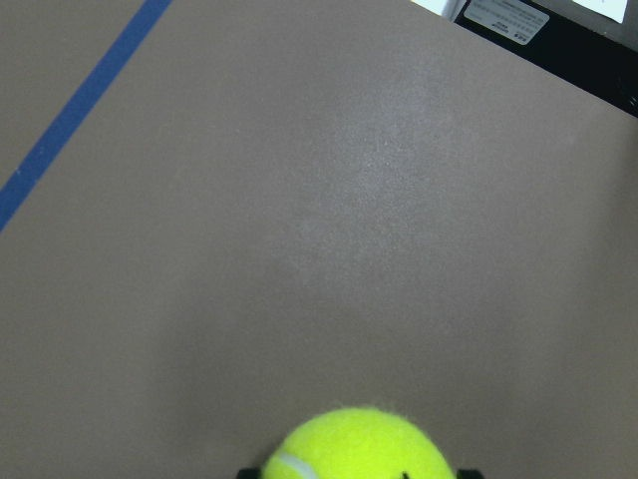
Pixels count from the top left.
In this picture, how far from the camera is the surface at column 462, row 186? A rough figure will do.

I'd estimate 22 centimetres.

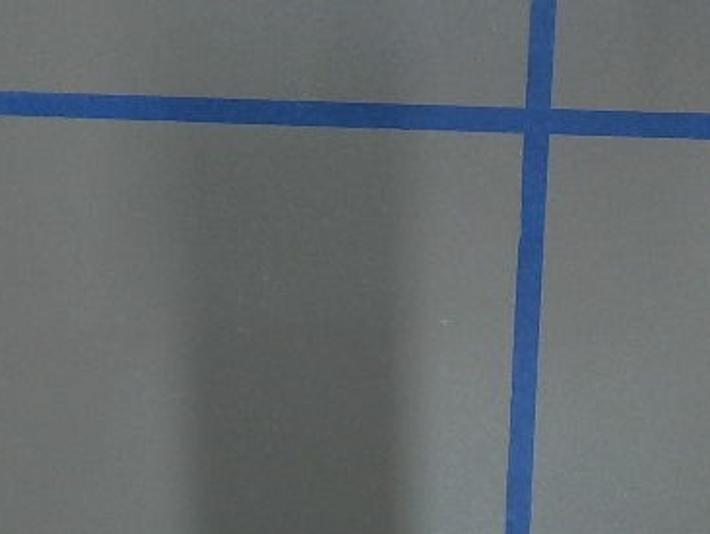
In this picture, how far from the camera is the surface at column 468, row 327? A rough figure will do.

I'd estimate 36 centimetres.

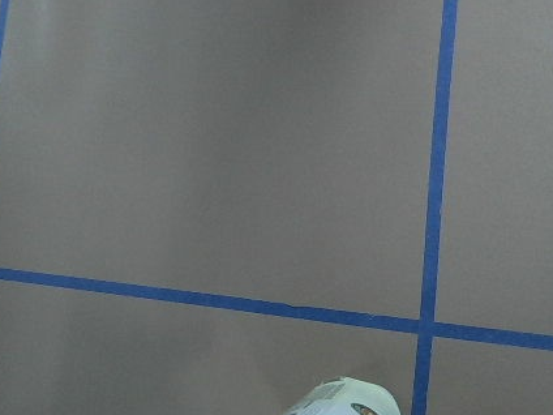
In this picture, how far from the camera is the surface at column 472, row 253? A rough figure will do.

I'd estimate 43 centimetres.

